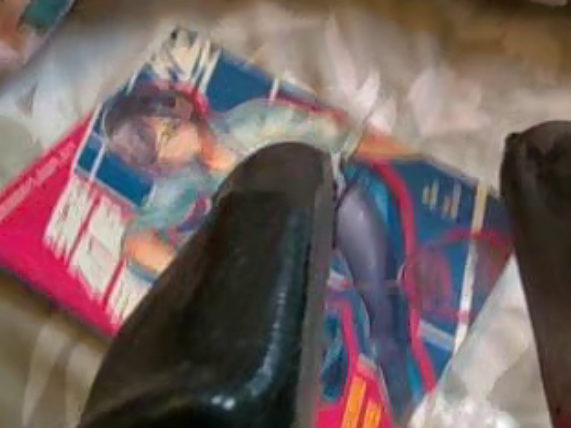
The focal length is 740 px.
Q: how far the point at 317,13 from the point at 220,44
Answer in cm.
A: About 5.9 centimetres.
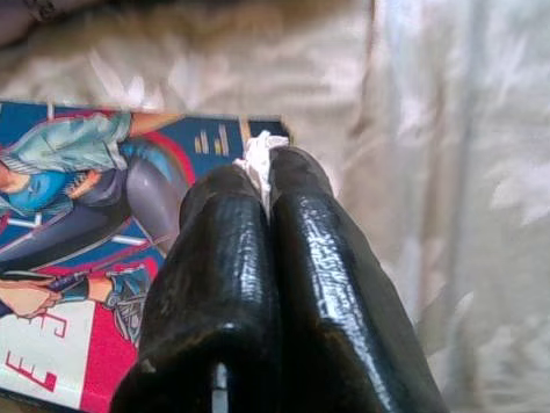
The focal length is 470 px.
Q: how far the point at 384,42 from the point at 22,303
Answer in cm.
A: About 24.9 centimetres.
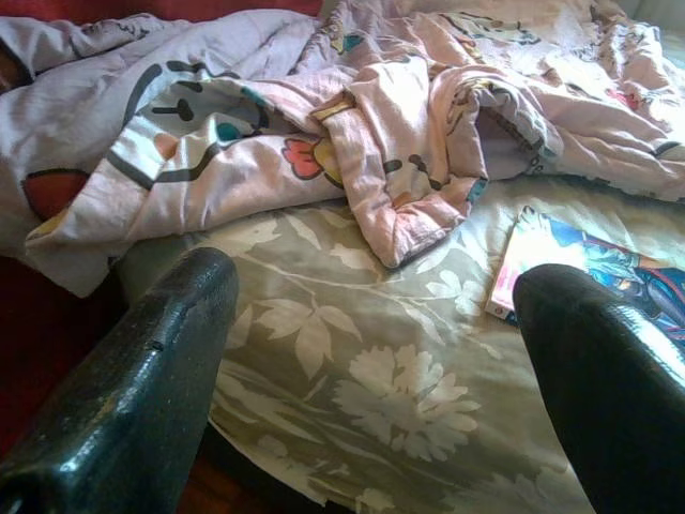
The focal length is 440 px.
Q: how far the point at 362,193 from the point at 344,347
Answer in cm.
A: About 14.2 centimetres.
